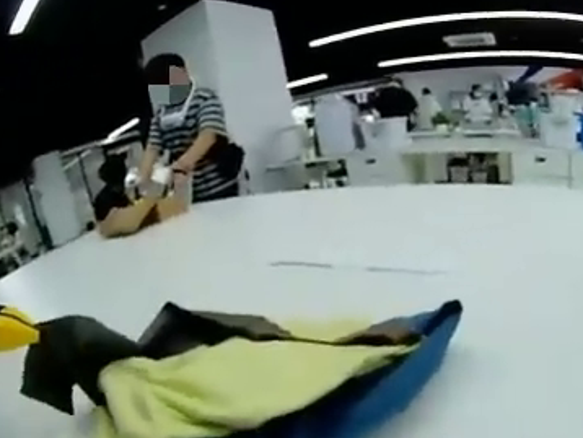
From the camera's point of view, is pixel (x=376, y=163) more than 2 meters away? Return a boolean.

True

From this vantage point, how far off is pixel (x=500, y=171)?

4.14 meters

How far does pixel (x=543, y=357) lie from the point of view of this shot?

0.22 meters

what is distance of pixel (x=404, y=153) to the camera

2.36 meters

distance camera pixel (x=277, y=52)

3.39 meters

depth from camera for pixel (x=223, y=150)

1.70 meters

